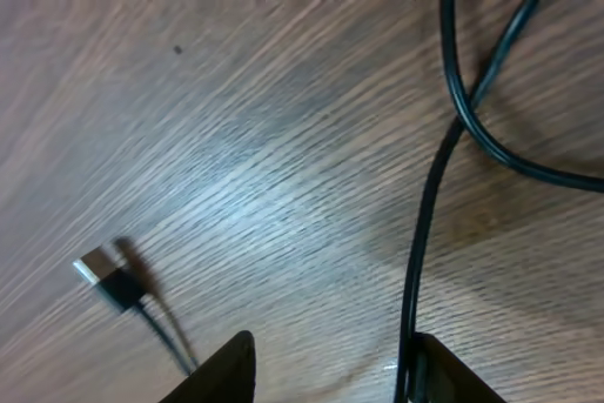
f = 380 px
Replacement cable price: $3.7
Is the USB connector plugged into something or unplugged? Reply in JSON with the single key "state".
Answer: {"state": "unplugged"}
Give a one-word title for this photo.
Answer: Cables
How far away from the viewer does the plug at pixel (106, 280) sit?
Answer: ~16.5 cm
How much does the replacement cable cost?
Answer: $3.7
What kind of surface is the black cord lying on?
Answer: A wood-grain surface
